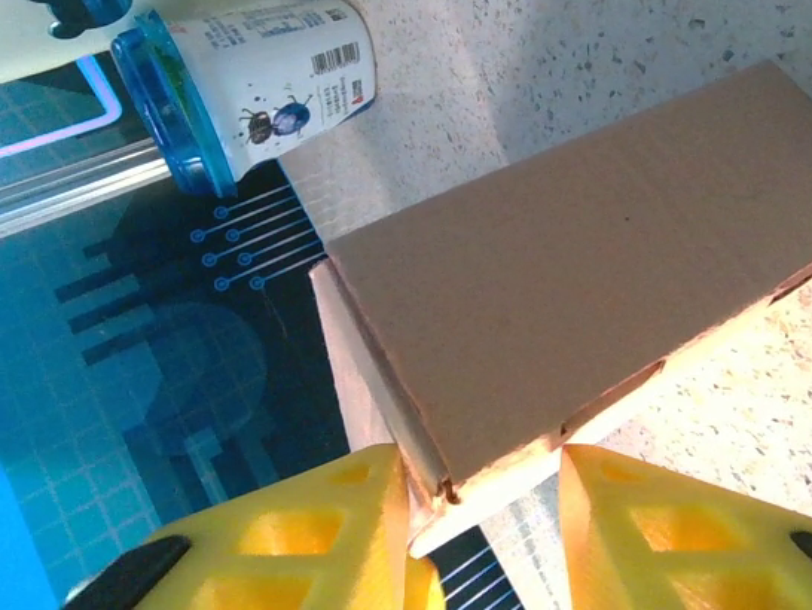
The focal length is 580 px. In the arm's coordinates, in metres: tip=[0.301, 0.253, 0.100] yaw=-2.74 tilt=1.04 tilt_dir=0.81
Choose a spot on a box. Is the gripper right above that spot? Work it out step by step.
Box: at (595, 270)
Going straight down, the gripper lands at: (487, 474)
Error right in the image: about -0.009 m, after correcting for the viewing angle (in raw pixels, the point is right of the landing spot)
Error up in the image: about 0.025 m
Image right, in the arm's axes = (cos(yaw), sin(yaw)) = (cos(-2.74), sin(-2.74)) = (-0.920, -0.391)
Image up, in the arm's axes = (-sin(yaw), cos(yaw)) = (0.391, -0.920)
Move = error right * image right + error up * image up = -0.009 * (-0.920, -0.391) + 0.025 * (0.391, -0.920) = (0.018, -0.019) m
Target = tip + move = (0.301, 0.253) + (0.018, -0.019) = (0.319, 0.234) m
Distance to move = sqrt(0.018^2 + (-0.019)^2) = 0.026 m
Lined up (within 0.02 m)? 0.026 >= 0.02, so no
